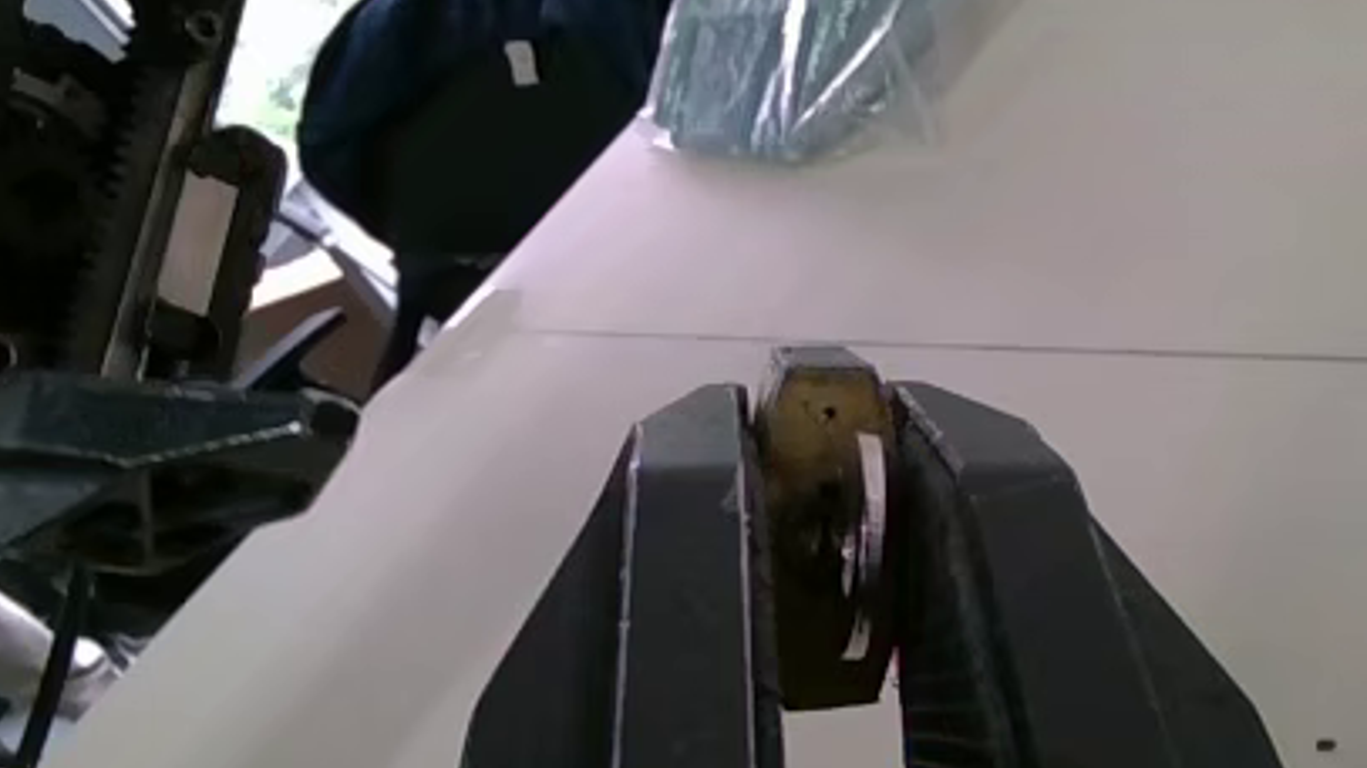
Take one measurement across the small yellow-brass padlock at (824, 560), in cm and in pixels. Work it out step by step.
Physical size ≈ 2.5 cm
Edges: (824, 352), (824, 709)
Size in pixels = 709 − 352 = 357 px
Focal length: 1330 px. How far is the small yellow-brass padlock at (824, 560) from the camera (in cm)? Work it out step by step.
Depth = focal length × physical size / size in pixels = 1330 × 2.5 / 357 = 9.3 cm
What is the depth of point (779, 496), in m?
0.089
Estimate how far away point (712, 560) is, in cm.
7.2
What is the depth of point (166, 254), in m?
0.173
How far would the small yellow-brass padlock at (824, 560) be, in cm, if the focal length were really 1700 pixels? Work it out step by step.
Depth = focal length × physical size / size in pixels = 1700 × 2.5 / 357 = 11.9 cm
